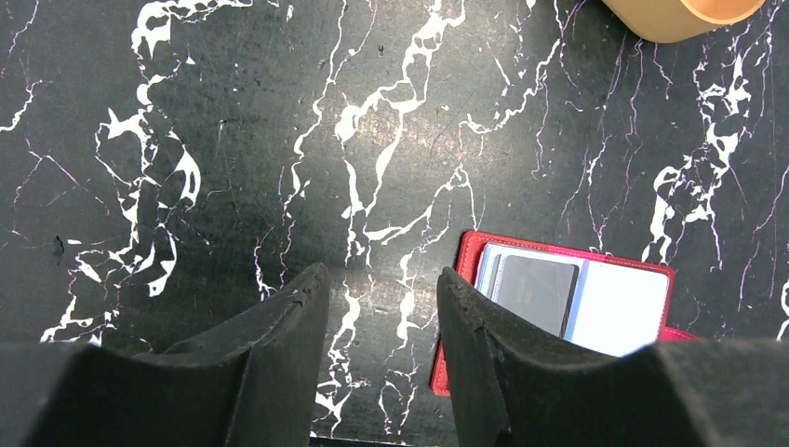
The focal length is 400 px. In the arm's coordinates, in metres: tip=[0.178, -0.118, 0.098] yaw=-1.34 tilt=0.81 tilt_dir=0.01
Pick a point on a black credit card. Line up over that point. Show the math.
Black credit card: pixel (535, 281)
Where the gripper would land: (350, 245)
Offset right in the picture ≈ 0.110 m
Offset up in the picture ≈ -0.024 m
Picture right, in the arm's axes = (cos(yaw), sin(yaw)) = (cos(-1.34), sin(-1.34)) = (0.229, -0.973)
Picture up, in the arm's axes = (-sin(yaw), cos(yaw)) = (0.973, 0.229)
Move = offset right × picture right + offset up × picture up = 0.110 × (0.229, -0.973) + (-0.024) × (0.973, 0.229) = (0.002, -0.113) m
Target = tip + move = (0.178, -0.118) + (0.002, -0.113) = (0.180, -0.231) m
Length of the move = √(0.002² + (-0.113)²) = 0.113 m
Lined up before moving (within 0.02 m)? 0.113 ≥ 0.02, so no
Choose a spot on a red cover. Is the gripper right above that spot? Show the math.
Red cover: pixel (474, 237)
Where the gripper would land: (350, 245)
Offset right in the picture ≈ 0.075 m
Offset up in the picture ≈ 0.003 m
Picture right, in the arm's axes = (cos(yaw), sin(yaw)) = (cos(-1.34), sin(-1.34)) = (0.229, -0.973)
Picture up, in the arm's axes = (-sin(yaw), cos(yaw)) = (0.973, 0.229)
Move = offset right × picture right + offset up × picture up = 0.075 × (0.229, -0.973) + 0.003 × (0.973, 0.229) = (0.020, -0.072) m
Target = tip + move = (0.178, -0.118) + (0.020, -0.072) = (0.198, -0.190) m
Length of the move = √(0.020² + (-0.072)²) = 0.075 m
Lined up (within 0.02 m)? 0.075 ≥ 0.02, so no
